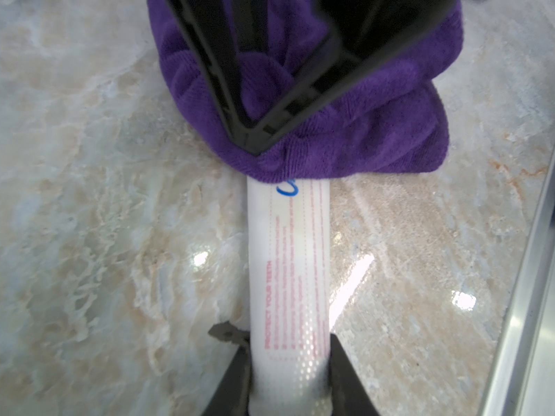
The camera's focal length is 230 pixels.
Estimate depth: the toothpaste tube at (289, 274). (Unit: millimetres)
roughly 90 mm
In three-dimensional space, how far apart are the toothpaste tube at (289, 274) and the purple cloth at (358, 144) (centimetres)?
roughly 6.4 cm
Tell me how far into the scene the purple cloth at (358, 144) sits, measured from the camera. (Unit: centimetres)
roughly 10.7 cm
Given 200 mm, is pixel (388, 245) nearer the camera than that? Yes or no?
yes
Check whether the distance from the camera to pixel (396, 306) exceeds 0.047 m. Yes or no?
yes
